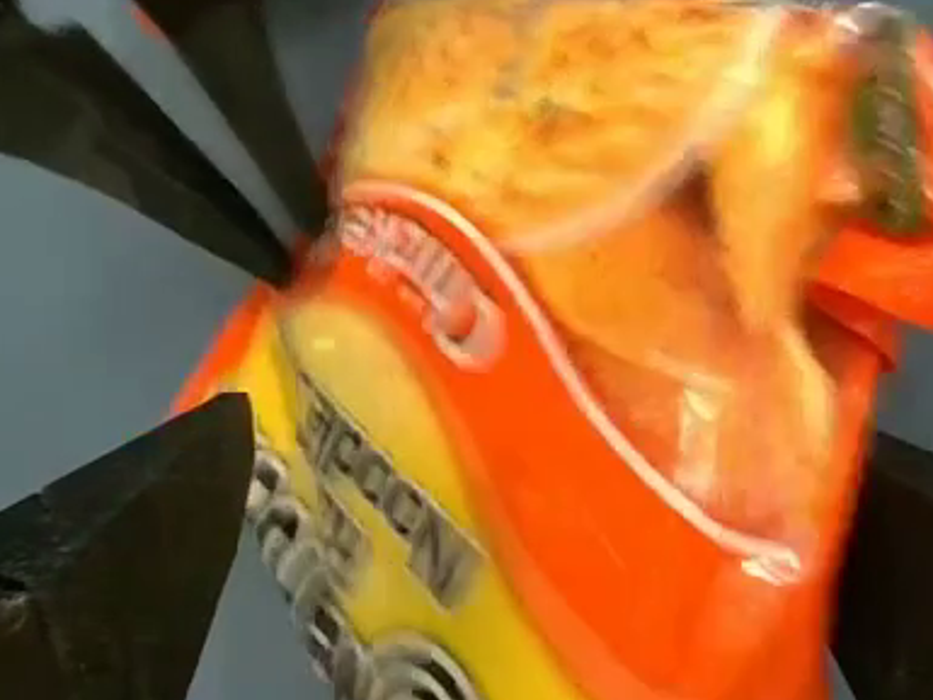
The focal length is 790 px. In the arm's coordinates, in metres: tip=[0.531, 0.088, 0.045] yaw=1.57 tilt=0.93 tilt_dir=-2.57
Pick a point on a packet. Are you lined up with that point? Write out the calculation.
Packet: at (621, 354)
Spot straight below the gripper: (523, 436)
Error right in the image ~ 0.022 m
Error up in the image ~ 0.003 m
Image right, in the arm's axes = (cos(yaw), sin(yaw)) = (cos(1.57), sin(1.57)) = (0.001, 1.000)
Image up, in the arm's axes = (-sin(yaw), cos(yaw)) = (-1.000, 0.001)
Move = error right * image right + error up * image up = 0.022 * (0.001, 1.000) + 0.003 * (-1.000, 0.001) = (-0.003, 0.022) m
Target = tip + move = (0.531, 0.088) + (-0.003, 0.022) = (0.528, 0.110) m
Distance to move = sqrt((-0.003)**2 + 0.022**2) = 0.022 m
Lined up (within 0.02 m)? 0.022 >= 0.02, so no
